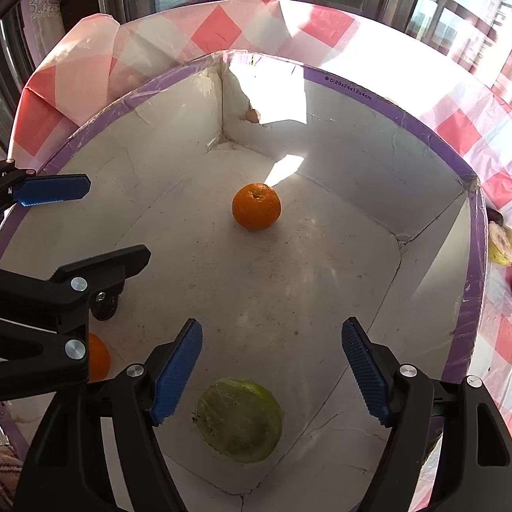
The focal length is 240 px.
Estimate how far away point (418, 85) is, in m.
0.201
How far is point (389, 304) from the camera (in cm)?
19.1
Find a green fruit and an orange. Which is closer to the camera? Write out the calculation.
Green fruit: pixel (237, 418), depth ≈ 13.1 cm
Orange: pixel (255, 203), depth ≈ 19.7 cm
Comparison: 13.1 < 19.7
Answer: green fruit
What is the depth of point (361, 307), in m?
0.201
